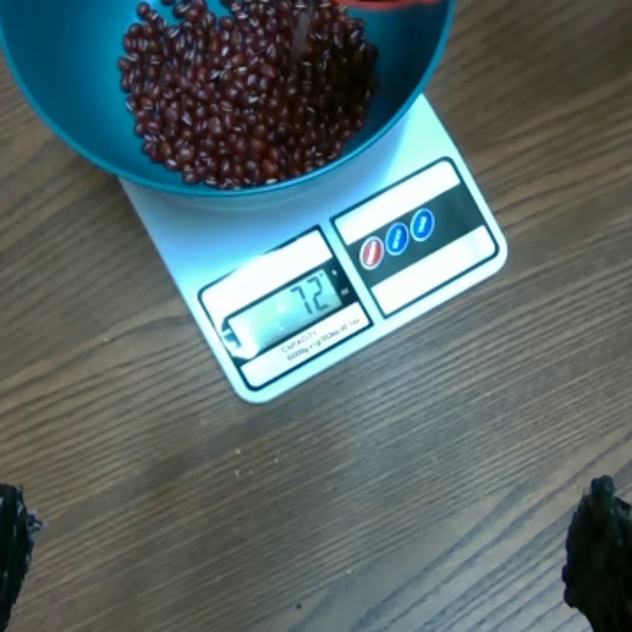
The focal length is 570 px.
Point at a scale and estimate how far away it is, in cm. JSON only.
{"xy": [308, 273], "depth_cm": 27.6}
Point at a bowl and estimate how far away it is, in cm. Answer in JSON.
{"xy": [57, 32], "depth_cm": 23.1}
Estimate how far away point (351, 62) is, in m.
0.268
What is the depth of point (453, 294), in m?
0.281
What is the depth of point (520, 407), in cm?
28.8
